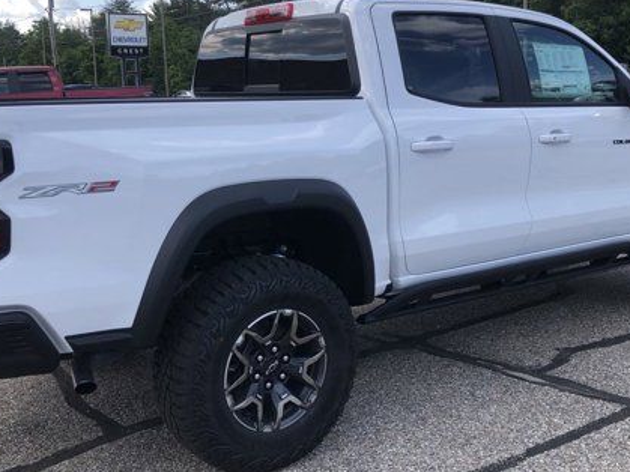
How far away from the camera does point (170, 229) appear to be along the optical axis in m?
2.92

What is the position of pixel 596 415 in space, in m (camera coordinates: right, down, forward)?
(1.30, 0.83, 3.71)

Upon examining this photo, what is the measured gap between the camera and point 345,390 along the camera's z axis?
3.42 m

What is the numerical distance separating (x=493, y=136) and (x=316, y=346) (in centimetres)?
145

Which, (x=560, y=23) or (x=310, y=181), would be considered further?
(x=560, y=23)

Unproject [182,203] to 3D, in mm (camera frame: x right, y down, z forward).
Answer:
(-487, -119, 2950)

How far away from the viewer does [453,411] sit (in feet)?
12.6

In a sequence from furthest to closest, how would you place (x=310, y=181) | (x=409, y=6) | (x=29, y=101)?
1. (x=409, y=6)
2. (x=310, y=181)
3. (x=29, y=101)

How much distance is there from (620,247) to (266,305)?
2.66m

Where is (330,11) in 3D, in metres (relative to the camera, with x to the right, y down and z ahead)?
(0.07, -1.08, 3.85)

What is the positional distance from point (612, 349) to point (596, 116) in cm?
134

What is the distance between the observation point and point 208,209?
9.83 feet

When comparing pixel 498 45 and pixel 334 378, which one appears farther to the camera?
pixel 498 45

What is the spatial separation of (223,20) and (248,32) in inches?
13.1

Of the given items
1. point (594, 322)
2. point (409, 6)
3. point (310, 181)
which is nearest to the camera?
point (310, 181)

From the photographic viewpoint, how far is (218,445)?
305 cm

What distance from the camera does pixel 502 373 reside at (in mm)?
4308

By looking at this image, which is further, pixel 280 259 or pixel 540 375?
pixel 540 375

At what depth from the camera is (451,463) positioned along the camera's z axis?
329 cm

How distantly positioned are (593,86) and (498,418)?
211 cm

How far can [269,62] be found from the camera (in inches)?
168

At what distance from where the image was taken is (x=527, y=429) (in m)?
3.59

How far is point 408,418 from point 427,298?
0.58 metres
